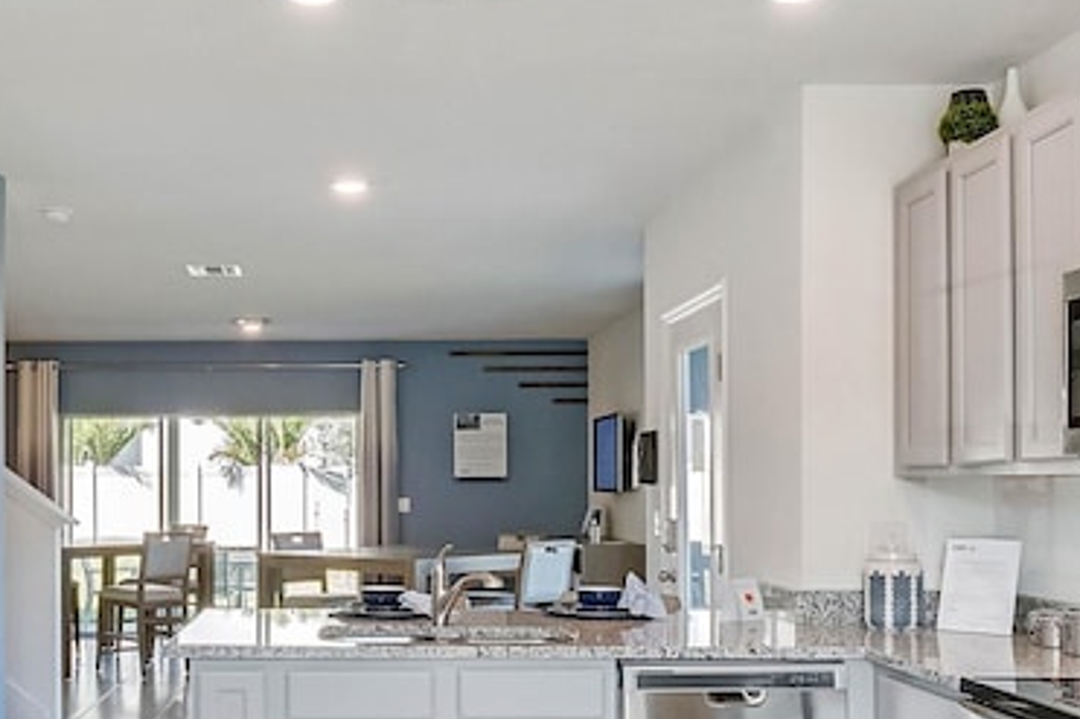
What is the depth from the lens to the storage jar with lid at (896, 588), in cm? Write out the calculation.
Edges: (893, 544), (893, 632)
Real span parallel to the image plane ~ 25.8 cm
Span in the image = 632 - 544 = 88 px
Focal length ~ 1280 px
Distance = focal length * real span / span in the image = 1280 * 25.8 / 88 = 375.3 cm
